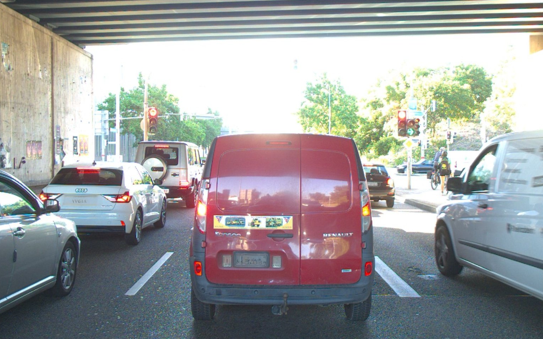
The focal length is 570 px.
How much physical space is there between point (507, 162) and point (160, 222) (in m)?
8.23

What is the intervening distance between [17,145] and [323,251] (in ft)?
37.3

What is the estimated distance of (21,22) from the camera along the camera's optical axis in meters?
14.4

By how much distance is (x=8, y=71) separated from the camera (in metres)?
13.7

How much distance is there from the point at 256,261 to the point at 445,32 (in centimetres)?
1523

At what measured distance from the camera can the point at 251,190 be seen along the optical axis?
5.08 m

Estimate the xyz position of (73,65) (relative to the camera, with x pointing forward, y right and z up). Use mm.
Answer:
(18143, -6241, 3139)

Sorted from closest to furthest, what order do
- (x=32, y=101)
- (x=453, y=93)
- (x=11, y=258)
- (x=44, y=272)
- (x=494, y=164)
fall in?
(x=11, y=258)
(x=44, y=272)
(x=494, y=164)
(x=32, y=101)
(x=453, y=93)

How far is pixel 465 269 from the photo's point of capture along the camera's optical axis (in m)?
7.34

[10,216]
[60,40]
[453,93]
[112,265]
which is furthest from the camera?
[453,93]

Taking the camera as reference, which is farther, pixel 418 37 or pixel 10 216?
pixel 418 37

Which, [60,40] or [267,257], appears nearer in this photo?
[267,257]

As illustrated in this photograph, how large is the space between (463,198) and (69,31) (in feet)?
46.5

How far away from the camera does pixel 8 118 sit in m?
13.7

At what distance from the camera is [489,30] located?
18.0 meters

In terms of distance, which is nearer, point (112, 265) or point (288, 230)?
point (288, 230)

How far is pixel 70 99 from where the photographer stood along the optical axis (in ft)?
58.5

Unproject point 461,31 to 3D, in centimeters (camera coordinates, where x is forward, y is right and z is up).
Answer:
(1816, 610, 422)

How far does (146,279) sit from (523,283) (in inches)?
175

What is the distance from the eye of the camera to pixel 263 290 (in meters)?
5.01

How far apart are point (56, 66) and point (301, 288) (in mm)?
13860

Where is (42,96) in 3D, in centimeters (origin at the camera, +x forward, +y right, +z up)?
(1564, -621, 189)

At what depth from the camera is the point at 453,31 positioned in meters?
18.2
